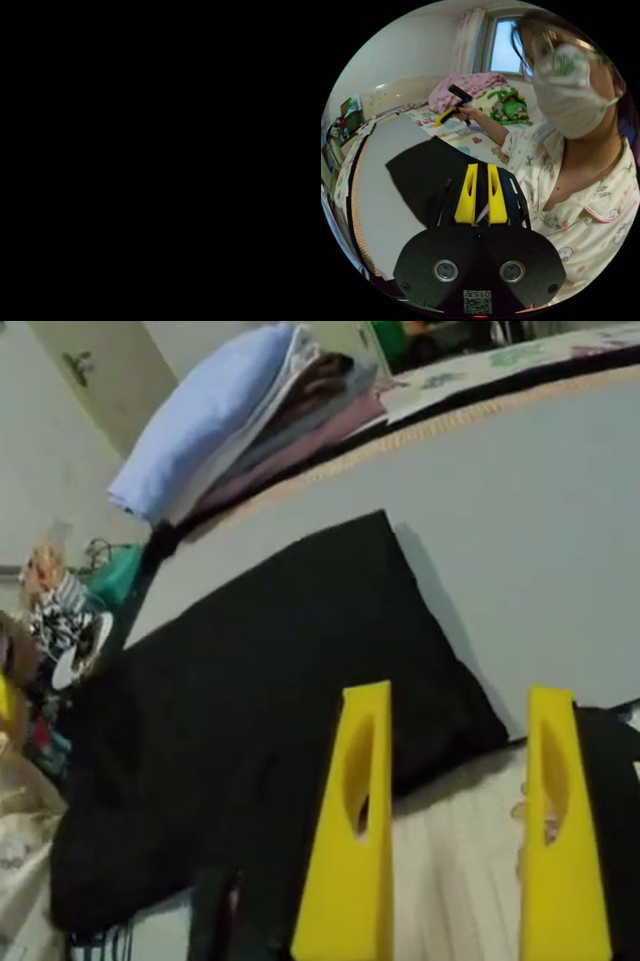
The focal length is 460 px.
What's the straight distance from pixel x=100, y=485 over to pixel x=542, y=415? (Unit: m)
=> Looks like 3.040 meters.
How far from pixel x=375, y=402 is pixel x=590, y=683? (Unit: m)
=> Just about 0.929 meters.
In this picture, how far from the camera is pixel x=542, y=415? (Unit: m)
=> Pixel x=542, y=415 sits about 0.623 meters away.
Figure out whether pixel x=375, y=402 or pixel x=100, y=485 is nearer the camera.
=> Pixel x=375, y=402 is nearer the lens.
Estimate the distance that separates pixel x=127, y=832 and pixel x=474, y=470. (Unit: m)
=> Around 0.599 meters.
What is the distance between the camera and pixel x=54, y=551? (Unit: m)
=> It's 2.049 meters away.
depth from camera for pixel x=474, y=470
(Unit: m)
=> Looks like 0.579 meters.
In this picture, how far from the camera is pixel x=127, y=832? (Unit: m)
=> Approximately 0.425 meters.
